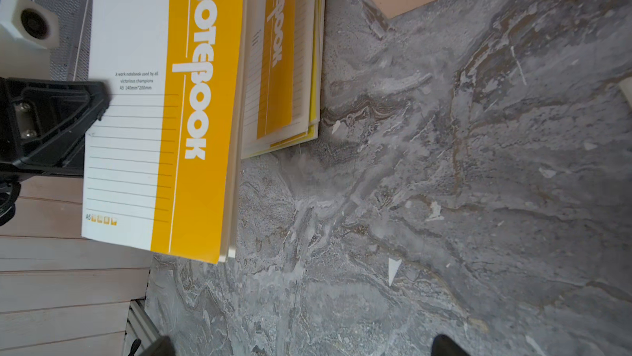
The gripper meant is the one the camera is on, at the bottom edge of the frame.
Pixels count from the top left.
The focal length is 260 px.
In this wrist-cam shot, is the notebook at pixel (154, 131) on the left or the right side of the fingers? That's left.
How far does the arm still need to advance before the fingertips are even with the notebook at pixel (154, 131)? Still 13.3 centimetres.
